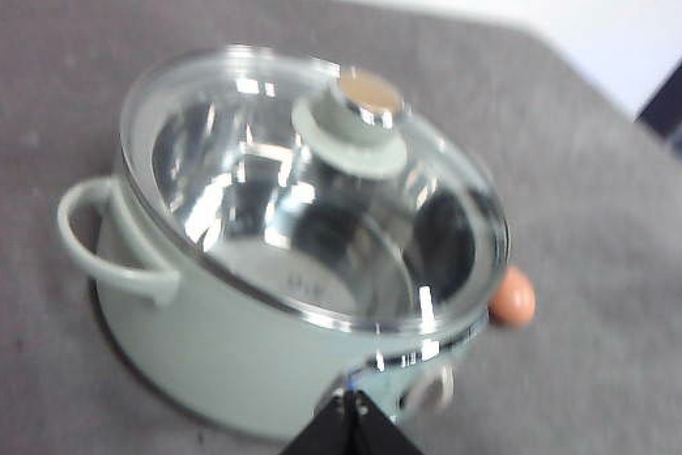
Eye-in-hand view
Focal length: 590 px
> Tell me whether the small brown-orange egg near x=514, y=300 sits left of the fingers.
no
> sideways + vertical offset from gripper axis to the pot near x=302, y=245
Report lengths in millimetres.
To line the gripper up with the pot near x=302, y=245 in its own frame, it should move 39 mm to the left and 62 mm down.
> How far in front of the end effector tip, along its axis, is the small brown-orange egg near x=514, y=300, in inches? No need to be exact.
15 in along the approach axis.
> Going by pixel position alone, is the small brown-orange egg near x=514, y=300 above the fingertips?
Yes.
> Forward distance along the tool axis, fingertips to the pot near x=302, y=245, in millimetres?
350 mm or so.
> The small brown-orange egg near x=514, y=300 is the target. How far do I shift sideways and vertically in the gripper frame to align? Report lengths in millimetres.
It's 146 mm to the right and 121 mm down.
